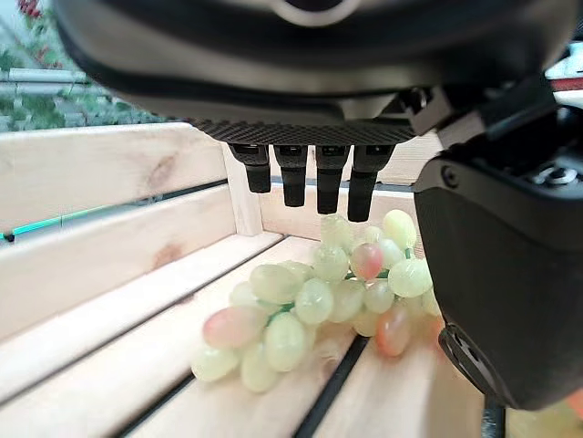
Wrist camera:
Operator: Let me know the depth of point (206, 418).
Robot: 13.9 cm.
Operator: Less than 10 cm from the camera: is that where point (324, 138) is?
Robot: Yes
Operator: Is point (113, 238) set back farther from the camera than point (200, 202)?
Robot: No
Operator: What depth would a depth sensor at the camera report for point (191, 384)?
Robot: The camera is 15.6 cm from point (191, 384).
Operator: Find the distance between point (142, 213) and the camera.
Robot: 26.1 cm or so.
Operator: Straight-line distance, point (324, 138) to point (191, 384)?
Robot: 15.3 cm or so.
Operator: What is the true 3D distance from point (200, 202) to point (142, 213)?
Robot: It comes to 6.1 cm.
